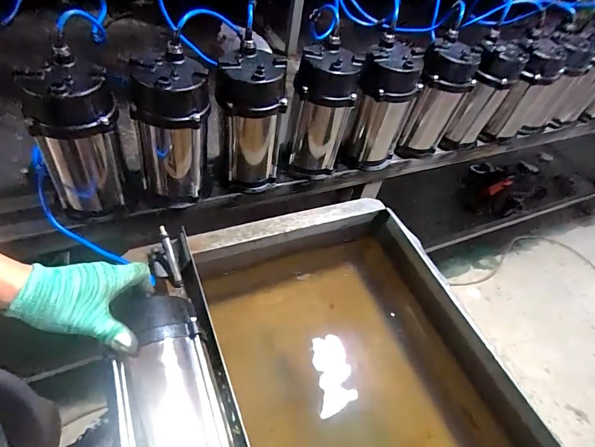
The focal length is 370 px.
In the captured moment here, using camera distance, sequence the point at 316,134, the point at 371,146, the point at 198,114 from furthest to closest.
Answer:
1. the point at 371,146
2. the point at 316,134
3. the point at 198,114

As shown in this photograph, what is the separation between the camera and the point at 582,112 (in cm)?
108.7

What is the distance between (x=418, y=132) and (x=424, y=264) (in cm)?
32.5

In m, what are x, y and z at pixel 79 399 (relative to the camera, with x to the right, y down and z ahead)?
(-0.668, 0.538, 1.129)

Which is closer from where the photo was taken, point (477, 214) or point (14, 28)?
point (14, 28)

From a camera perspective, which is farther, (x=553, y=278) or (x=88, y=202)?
(x=553, y=278)

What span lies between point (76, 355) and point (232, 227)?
694mm

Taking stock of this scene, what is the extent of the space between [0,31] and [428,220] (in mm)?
1945

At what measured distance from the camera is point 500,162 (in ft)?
6.37

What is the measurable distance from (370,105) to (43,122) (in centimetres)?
54.9

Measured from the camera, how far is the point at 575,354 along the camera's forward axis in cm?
142.0

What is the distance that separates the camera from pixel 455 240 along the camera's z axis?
1.55 meters

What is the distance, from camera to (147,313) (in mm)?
448

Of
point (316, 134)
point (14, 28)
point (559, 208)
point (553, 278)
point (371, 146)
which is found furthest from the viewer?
point (559, 208)

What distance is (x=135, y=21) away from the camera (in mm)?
1137

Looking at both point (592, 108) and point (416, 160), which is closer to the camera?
point (416, 160)

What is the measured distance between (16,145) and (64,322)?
1.850 feet

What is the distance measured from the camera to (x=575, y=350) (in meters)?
1.43

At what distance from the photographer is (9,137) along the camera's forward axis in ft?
2.49

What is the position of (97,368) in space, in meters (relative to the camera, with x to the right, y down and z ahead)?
(-0.617, 0.446, 1.139)

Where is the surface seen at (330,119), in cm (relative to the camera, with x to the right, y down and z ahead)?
(6.3, -20.2, 71.2)

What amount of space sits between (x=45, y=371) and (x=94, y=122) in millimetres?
851

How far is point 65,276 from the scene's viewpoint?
397mm
